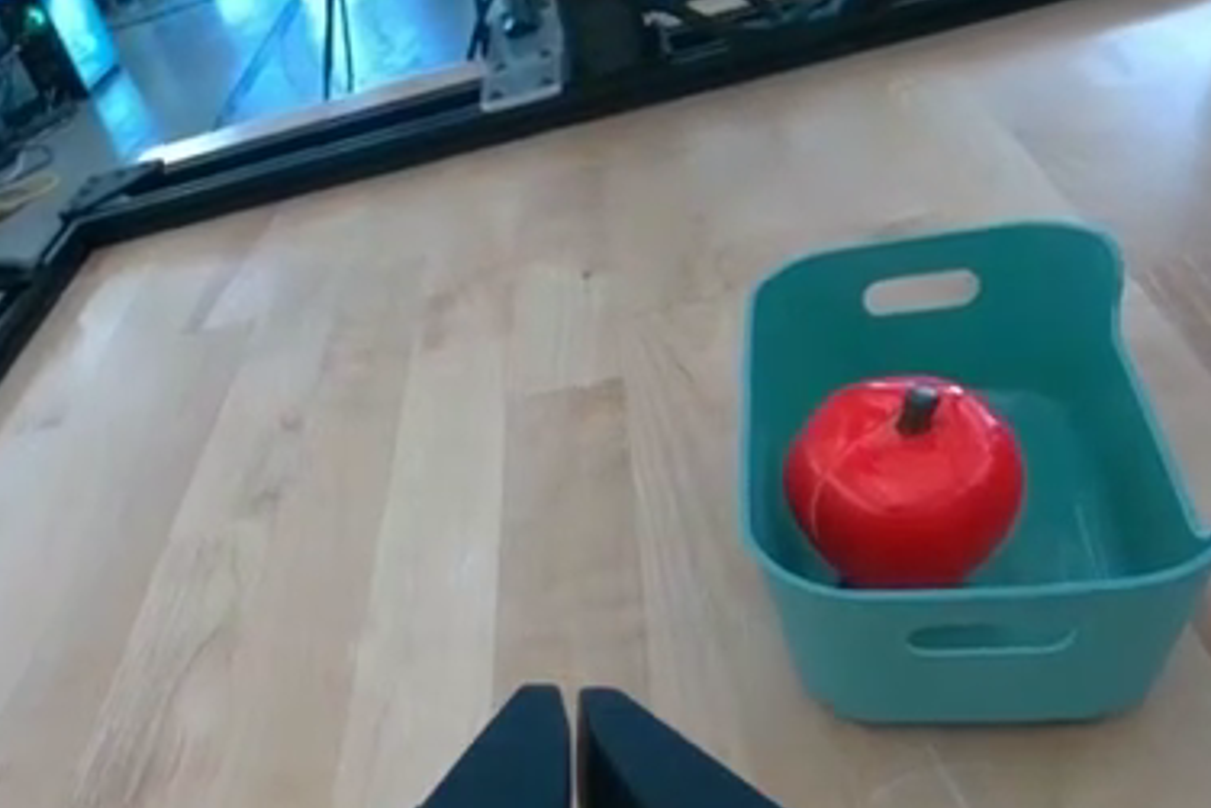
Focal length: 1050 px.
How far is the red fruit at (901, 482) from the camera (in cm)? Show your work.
Actual size ≈ 5.6 cm
Edge pixels: (784, 482), (1022, 482)
Size in pixels = 1022 - 784 = 238 px
Depth = focal length × actual size / size in pixels = 1050 × 5.6 / 238 = 24.7 cm
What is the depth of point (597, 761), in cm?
9.1
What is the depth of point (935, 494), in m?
0.25
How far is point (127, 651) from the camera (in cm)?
36.8
